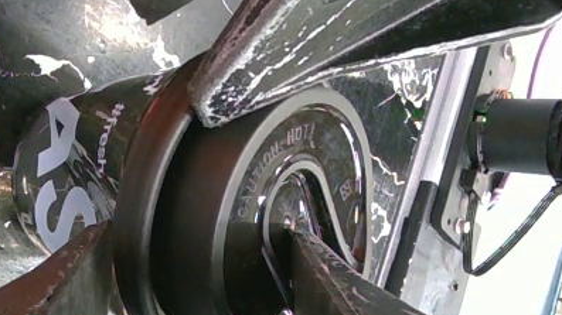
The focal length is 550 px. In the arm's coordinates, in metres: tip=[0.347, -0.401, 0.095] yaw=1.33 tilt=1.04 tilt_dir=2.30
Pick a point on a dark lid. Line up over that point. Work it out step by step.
Dark lid: pixel (238, 238)
Where the gripper would land: (51, 208)
Error right in the image: about -0.012 m (measured in the arm's xy plane; from this camera angle, the point appears right of the landing spot)
Error up in the image: about 0.006 m (measured in the arm's xy plane; from this camera angle, the point appears below the landing spot)
Image right, in the arm's axes = (cos(yaw), sin(yaw)) = (cos(1.33), sin(1.33)) = (0.238, 0.971)
Image up, in the arm's axes = (-sin(yaw), cos(yaw)) = (-0.971, 0.238)
Move = error right * image right + error up * image up = -0.012 * (0.238, 0.971) + 0.006 * (-0.971, 0.238) = (-0.009, -0.010) m
Goal = tip + move = (0.347, -0.401) + (-0.009, -0.010) = (0.338, -0.411) m
Length of the move = sqrt((-0.009)^2 + (-0.010)^2) = 0.013 m
Lined up before the move (within 0.02 m)? 0.013 < 0.02, so yes
